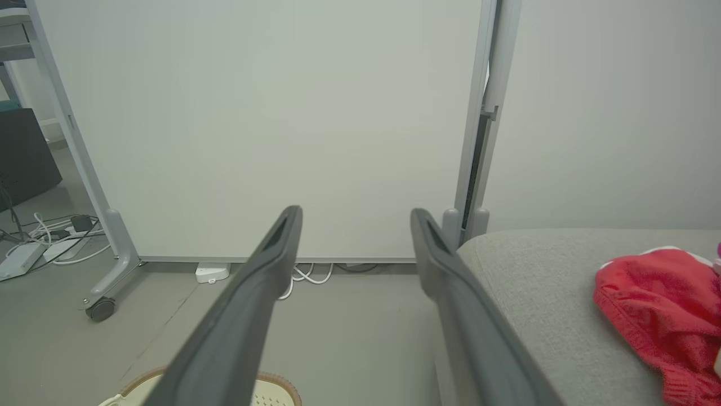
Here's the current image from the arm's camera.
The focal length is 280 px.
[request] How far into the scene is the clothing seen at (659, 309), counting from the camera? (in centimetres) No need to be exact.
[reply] about 20 cm
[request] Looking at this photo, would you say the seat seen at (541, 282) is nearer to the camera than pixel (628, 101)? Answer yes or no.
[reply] yes
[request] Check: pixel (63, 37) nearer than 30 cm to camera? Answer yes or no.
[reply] no
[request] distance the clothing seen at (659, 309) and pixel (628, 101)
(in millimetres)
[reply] about 609 mm
